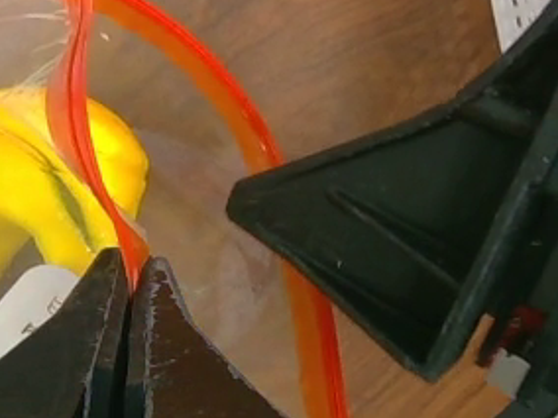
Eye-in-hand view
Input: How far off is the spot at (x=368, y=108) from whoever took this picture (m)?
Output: Somewhere near 0.380 metres.
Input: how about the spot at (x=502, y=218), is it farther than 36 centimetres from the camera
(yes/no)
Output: no
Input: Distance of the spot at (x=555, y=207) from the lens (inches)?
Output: Looks like 6.9 inches.
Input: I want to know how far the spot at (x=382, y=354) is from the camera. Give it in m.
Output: Depth: 0.391 metres.
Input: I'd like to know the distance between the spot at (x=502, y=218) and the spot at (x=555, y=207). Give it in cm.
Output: Roughly 1.2 centimetres in a straight line.
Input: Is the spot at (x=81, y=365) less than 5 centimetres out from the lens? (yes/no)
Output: no
